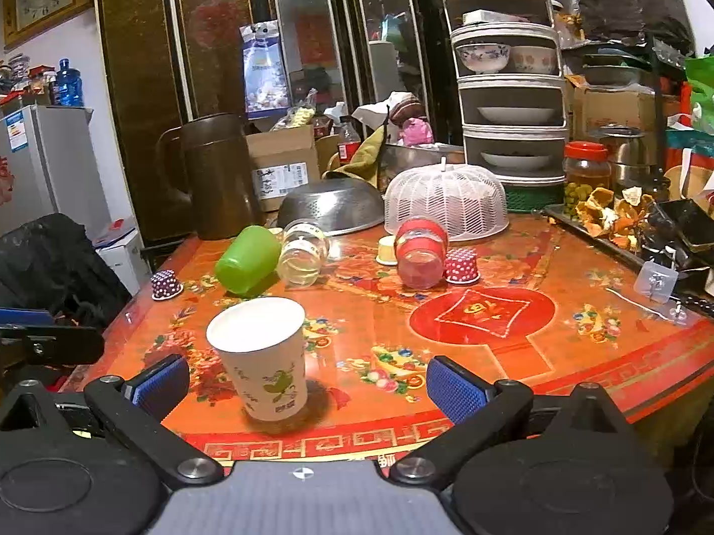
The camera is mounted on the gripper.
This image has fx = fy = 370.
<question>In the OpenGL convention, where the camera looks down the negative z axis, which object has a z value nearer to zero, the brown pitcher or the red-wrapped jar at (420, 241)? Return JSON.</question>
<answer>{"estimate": "the red-wrapped jar"}</answer>
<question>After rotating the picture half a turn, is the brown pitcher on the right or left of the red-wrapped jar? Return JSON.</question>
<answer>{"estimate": "right"}</answer>
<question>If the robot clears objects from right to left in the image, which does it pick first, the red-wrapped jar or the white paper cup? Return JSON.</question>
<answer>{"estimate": "the red-wrapped jar"}</answer>
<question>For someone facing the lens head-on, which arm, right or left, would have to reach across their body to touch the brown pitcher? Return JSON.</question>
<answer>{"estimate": "left"}</answer>
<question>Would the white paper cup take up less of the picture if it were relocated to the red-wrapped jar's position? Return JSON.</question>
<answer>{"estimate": "yes"}</answer>
